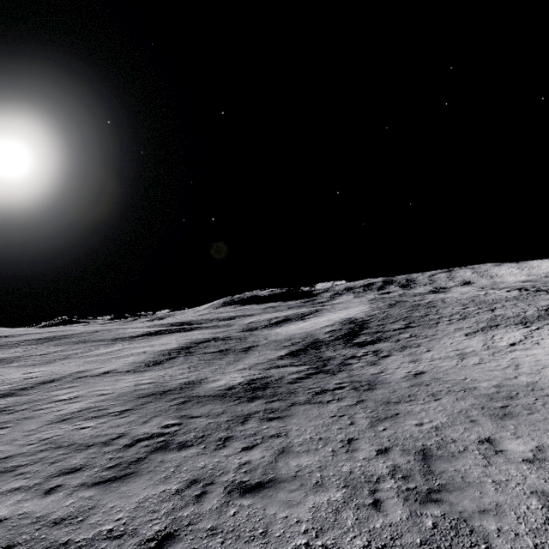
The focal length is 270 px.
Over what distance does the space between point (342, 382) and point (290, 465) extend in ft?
27.5

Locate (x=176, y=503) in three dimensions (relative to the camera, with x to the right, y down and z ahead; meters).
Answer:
(-2.33, 5.42, 6.50)

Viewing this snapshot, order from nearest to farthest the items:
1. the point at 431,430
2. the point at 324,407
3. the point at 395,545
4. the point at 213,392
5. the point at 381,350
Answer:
1. the point at 395,545
2. the point at 431,430
3. the point at 324,407
4. the point at 213,392
5. the point at 381,350

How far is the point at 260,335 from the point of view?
35469mm

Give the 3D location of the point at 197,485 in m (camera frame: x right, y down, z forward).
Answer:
(-1.99, 5.46, 7.12)

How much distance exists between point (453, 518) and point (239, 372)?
1471 centimetres

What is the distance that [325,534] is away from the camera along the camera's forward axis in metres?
5.41

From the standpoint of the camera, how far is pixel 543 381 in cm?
1259

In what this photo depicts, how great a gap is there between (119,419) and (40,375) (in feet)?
55.7

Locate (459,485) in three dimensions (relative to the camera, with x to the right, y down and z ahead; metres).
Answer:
(4.45, 5.07, 6.61)

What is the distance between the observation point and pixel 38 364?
91.8 ft

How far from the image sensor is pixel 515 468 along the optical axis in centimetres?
702

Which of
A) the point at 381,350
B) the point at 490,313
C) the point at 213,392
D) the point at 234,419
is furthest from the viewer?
the point at 490,313

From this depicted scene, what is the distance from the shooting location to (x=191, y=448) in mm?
8977

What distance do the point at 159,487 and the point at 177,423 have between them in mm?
3958

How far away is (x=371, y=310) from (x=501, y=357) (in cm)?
2531

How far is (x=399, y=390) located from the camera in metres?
13.4

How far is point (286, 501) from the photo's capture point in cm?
637

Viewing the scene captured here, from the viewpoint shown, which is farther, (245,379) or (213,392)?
(245,379)

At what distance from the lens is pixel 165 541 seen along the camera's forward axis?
5430 millimetres

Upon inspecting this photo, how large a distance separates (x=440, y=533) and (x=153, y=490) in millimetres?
6553

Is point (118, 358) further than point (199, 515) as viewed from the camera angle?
Yes

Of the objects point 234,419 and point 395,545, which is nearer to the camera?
point 395,545
